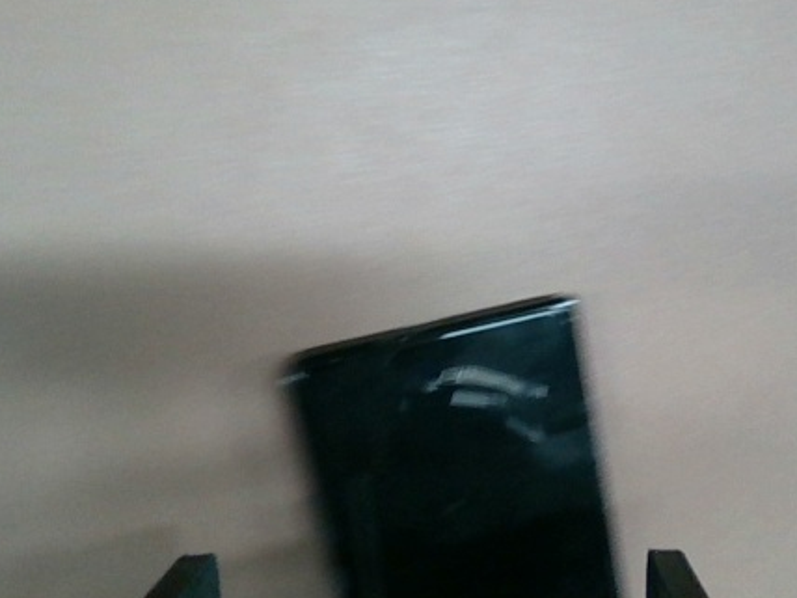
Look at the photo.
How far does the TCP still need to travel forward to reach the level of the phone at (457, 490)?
It's 1.3 cm.
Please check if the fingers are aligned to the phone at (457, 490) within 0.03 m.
yep
